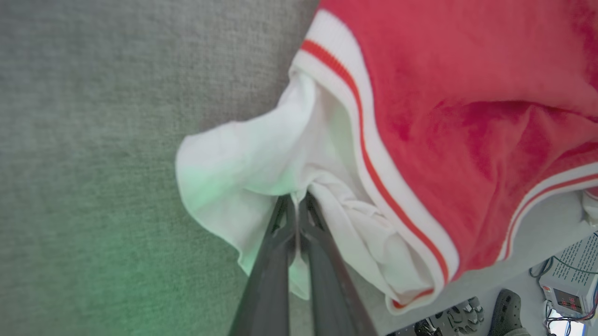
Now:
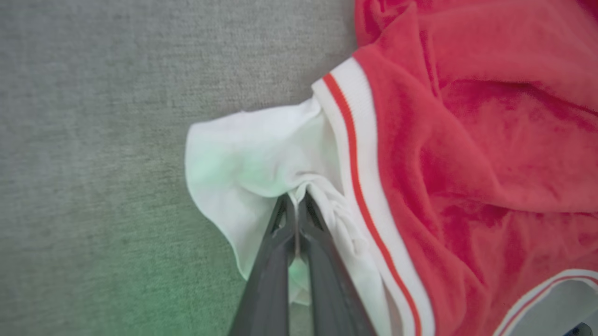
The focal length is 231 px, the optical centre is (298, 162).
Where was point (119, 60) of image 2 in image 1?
out of view
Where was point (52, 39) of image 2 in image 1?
out of view
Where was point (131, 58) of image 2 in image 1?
out of view
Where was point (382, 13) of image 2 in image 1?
out of view
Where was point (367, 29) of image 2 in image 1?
out of view
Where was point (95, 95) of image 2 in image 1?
out of view
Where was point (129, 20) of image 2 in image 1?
out of view
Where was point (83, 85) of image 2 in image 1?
out of view
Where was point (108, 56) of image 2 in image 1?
out of view
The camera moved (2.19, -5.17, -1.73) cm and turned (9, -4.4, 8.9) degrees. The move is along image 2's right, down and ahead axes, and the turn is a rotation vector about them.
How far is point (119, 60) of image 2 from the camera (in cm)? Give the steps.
Match in image 1: out of view, so can't triangulate
Depth ≈ 8.4 cm
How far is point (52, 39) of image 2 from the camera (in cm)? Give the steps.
Match in image 1: out of view, so can't triangulate
Depth ≈ 8.0 cm
